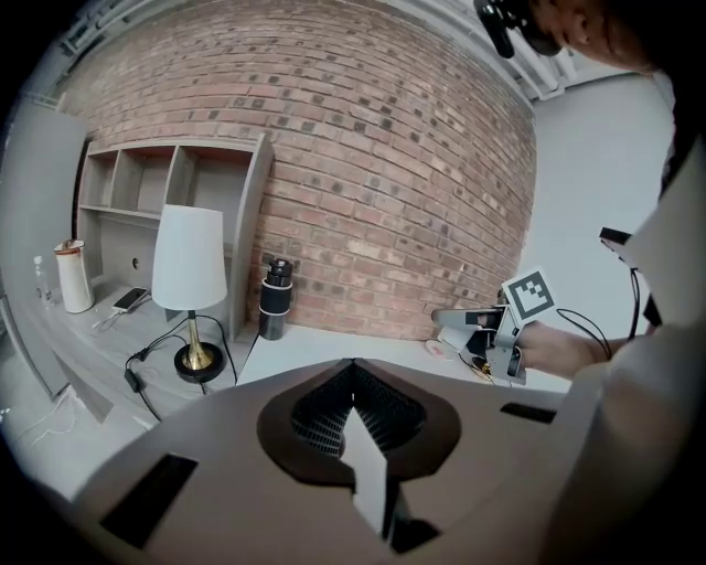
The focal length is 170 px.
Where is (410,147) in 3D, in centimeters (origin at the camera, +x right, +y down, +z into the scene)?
(22.3, -48.9, 50.2)

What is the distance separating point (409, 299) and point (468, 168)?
644mm

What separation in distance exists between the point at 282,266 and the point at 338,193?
0.295 metres

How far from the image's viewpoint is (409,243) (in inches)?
23.96

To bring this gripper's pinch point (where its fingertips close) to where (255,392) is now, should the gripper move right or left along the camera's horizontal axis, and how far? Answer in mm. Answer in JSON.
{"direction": "left", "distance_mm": 53}

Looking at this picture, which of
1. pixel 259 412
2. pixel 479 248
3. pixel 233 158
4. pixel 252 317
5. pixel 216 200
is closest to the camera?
pixel 259 412

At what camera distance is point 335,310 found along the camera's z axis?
0.632 meters

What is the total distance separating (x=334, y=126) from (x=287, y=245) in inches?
17.29

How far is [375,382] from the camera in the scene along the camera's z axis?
8.2 centimetres

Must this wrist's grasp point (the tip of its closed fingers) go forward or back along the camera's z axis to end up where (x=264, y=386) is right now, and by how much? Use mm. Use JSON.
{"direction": "back", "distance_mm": 41}

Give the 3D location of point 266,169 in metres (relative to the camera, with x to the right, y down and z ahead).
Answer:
(-0.252, -0.330, 0.416)

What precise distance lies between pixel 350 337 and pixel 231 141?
32.91 inches

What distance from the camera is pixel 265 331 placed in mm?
475

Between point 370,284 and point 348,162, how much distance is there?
437mm

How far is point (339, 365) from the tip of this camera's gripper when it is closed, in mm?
20

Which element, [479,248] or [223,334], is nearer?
[223,334]

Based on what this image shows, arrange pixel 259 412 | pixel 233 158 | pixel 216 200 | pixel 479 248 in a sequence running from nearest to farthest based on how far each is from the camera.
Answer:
pixel 259 412, pixel 233 158, pixel 216 200, pixel 479 248

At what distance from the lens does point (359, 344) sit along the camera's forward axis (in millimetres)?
618

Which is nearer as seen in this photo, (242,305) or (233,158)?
(233,158)

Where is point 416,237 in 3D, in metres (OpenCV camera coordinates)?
(0.253, -0.160, 0.607)

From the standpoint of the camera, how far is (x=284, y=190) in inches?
18.81

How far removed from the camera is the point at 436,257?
0.649 m

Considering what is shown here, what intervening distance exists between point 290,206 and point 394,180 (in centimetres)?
36.9

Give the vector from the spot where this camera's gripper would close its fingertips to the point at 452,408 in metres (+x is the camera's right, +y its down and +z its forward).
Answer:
(0.032, -0.003, -0.060)

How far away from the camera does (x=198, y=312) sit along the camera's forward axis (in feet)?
1.557

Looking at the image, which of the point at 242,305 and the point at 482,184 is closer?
the point at 242,305

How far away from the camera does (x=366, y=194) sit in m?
0.530
